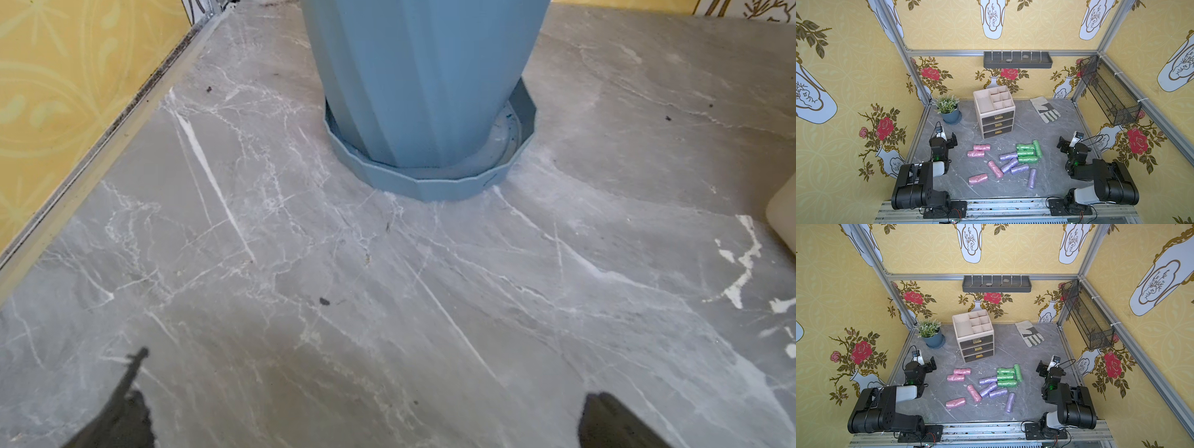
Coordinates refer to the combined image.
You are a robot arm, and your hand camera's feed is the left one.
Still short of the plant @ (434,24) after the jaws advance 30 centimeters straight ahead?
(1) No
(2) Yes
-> 1
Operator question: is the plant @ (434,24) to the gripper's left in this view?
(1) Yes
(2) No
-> 2
